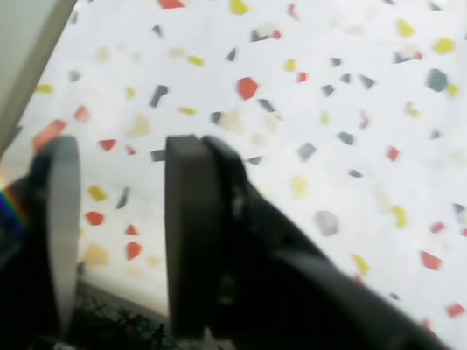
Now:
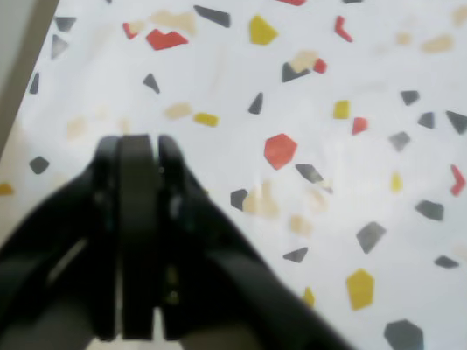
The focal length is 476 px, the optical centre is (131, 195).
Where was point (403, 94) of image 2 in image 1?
[331, 60]
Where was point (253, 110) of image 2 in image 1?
[229, 58]
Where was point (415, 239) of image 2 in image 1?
[335, 156]
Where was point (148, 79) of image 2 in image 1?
[156, 27]
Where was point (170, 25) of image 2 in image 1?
out of view
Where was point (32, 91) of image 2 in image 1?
[72, 22]
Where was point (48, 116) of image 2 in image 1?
[83, 42]
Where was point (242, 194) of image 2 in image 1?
[219, 115]
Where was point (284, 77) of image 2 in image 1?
[252, 39]
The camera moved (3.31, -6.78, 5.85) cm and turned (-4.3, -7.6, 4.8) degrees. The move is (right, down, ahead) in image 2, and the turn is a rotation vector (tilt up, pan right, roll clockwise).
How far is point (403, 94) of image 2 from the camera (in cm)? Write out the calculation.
Same point in image 1: (331, 60)
Lens distortion: small
Corrected for the turn = (331, 60) rotated by (4.3, 7.6, -4.8) degrees = (402, -11)
Disparity in y = -11 - 94 = -105 px
Pixels from centre = -11 - 195 = -206 px
Depth = (focal length * move down - pixels from centre * move ahead) / disparity = (476 * (-6.78) - (-206) * 5.85) / (-105) = (-3227.28 - (-1205.1)) / (-105) = -2022.18 / (-105) = 19.3 cm
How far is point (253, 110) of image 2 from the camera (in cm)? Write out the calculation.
Same point in image 1: (229, 58)
Lens distortion: small
Corrected for the turn = (229, 58) rotated by (4.3, 7.6, -4.8) degrees = (286, 2)
Disparity in y = 2 - 110 = -108 px
Pixels from centre = 2 - 195 = -193 px
Depth = (focal length * move down - pixels from centre * move ahead) / disparity = (476 * (-6.78) - (-193) * 5.85) / (-108) = (-3227.28 - (-1129.05)) / (-108) = -2098.23 / (-108) = 19.4 cm
